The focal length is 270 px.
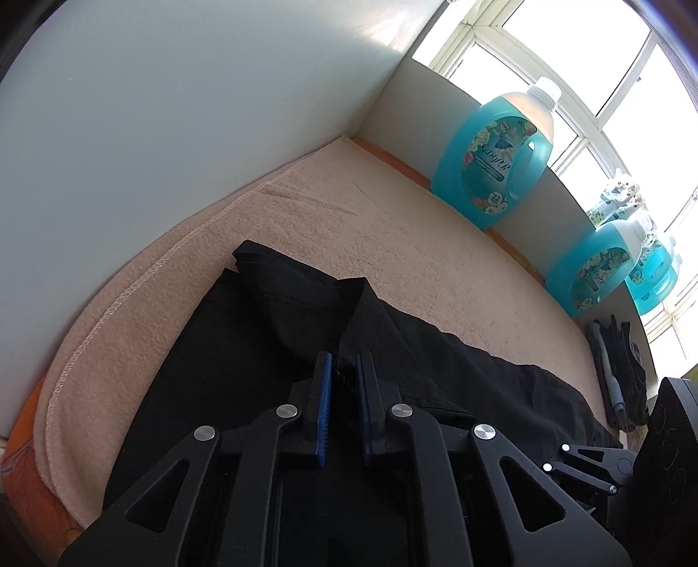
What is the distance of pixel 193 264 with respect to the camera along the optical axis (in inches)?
5.61

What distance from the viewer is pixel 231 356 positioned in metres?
0.120

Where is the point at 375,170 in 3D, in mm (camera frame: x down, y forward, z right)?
(-166, 347, 42)

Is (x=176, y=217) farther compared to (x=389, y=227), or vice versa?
(x=389, y=227)

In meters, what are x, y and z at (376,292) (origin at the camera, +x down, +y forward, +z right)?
(0.002, 0.200, 0.023)

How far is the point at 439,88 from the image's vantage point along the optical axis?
348 millimetres

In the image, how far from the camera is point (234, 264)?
15.7 cm

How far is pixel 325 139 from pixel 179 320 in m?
0.305

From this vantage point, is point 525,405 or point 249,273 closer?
point 249,273

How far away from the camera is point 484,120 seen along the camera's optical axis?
312 millimetres

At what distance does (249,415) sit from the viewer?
0.347 feet

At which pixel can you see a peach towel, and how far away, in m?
[371,217], 0.262 m

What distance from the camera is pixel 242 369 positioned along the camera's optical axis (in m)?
0.119

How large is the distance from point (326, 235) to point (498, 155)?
32.7 cm

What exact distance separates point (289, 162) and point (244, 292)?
19.3 cm

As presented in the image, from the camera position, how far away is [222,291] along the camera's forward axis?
14.0 centimetres

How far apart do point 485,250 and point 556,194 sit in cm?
23.6

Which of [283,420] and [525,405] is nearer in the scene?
[283,420]
